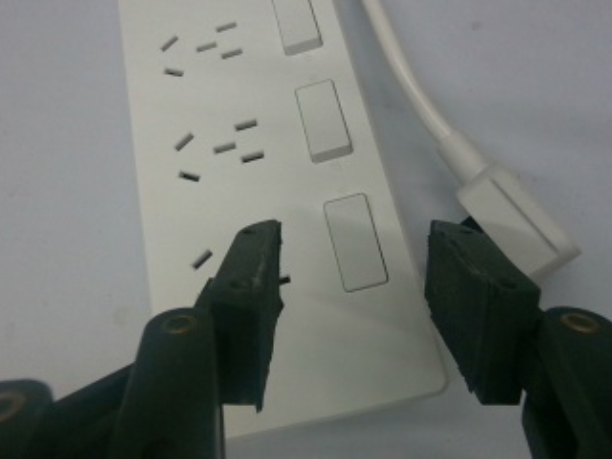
Is point (x=0, y=58) at less than 20 in from the camera? Return a boolean.
True
Estimate depth: point (x=538, y=79).
In this image, the depth of point (x=538, y=79) is roughly 6.3 in.
Out of the white plug @ (x=517, y=215) and point (x=486, y=127), which one is the farther away?
In this photo, of the white plug @ (x=517, y=215) and point (x=486, y=127), the more distant one is point (x=486, y=127).
Tell me if point (x=58, y=241) is beyond 3 in from the camera. Return a boolean.
True
how far away is point (x=39, y=314) from the camera in this shot
From where the picture was taken, point (x=39, y=314) is about 6.7 in away.
how far point (x=77, y=255) from the white plug @ (x=517, y=215)
The actual distance between point (x=77, y=255) and the white plug @ (x=517, y=215) is close to 6.5 in.
Estimate depth: point (x=77, y=255).
From the viewpoint of this photo, point (x=77, y=255) is 6.9 in away.
what is distance of point (x=0, y=327) to the camera
Relative to the camera, point (x=0, y=327) sits at a depth of 6.7 in.
